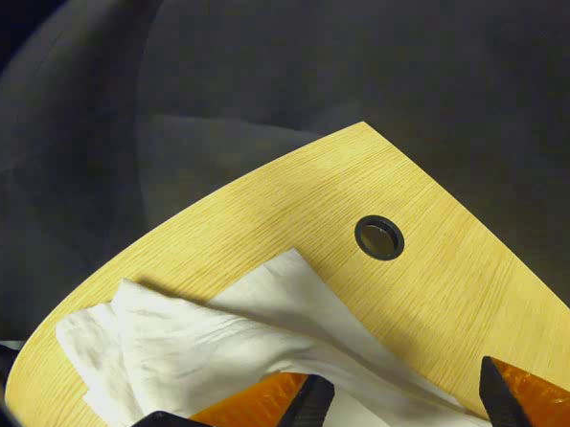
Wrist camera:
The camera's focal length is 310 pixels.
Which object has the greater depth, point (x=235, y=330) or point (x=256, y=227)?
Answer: point (x=256, y=227)
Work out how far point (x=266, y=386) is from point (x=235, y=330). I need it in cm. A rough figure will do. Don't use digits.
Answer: twelve centimetres
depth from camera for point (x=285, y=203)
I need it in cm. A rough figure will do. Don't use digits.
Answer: thirty-three centimetres
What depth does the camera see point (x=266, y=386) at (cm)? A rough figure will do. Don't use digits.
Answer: twelve centimetres
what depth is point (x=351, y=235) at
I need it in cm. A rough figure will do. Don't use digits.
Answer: thirty-two centimetres
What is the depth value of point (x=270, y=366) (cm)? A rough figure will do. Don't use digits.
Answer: twenty-one centimetres
